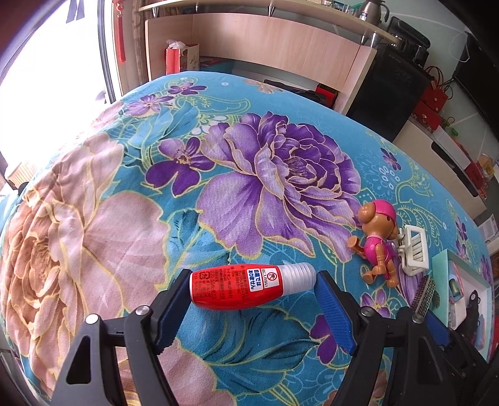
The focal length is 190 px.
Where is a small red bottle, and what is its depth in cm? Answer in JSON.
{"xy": [237, 288], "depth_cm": 10.2}
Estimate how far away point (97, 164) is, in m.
0.149
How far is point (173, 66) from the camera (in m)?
0.829
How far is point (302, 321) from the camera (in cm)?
12.3
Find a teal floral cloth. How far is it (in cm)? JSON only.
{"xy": [218, 131], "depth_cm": 20.5}
